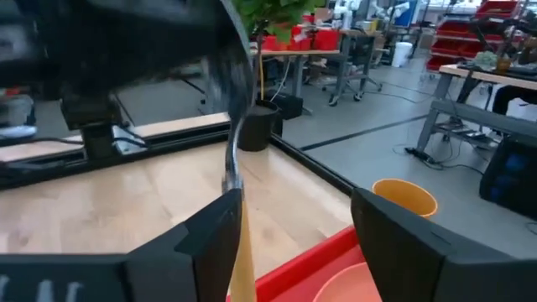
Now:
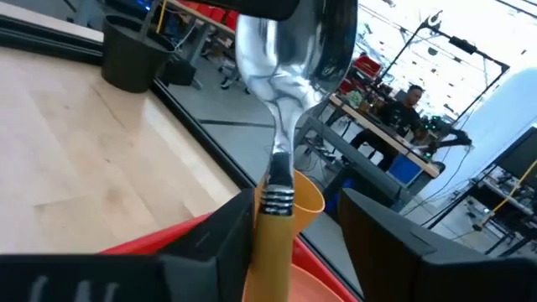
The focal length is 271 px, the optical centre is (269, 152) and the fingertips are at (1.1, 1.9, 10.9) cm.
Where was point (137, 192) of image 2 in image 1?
[281, 227]
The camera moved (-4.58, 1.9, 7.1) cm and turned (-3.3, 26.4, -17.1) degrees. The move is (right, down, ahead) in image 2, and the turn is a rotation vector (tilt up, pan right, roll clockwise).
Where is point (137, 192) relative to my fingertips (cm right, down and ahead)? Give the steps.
Same point in image 1: (281, 227)
Lens distortion: small
Corrected for the turn = (281, 227) rotated by (3.3, -26.4, 17.1) degrees = (128, 198)
Parallax in x = 128 - 137 = -9 px, too small to triangulate
Depth by eye: about 30.5 cm
Right of the camera = (x - centre x) * depth / focal length = (137 - 269) * 30.5 / 271 = -14.9 cm
Down from the camera = (y - centre y) * depth / focal length = (192 - 152) * 30.5 / 271 = 4.5 cm
Offset = (right, down, depth) - fingertips = (-14.9, 4.5, 30.5) - (1.1, 1.9, 10.9) = (-16.0, 2.6, 19.6) cm
Would closing now pinch that exact spot? no
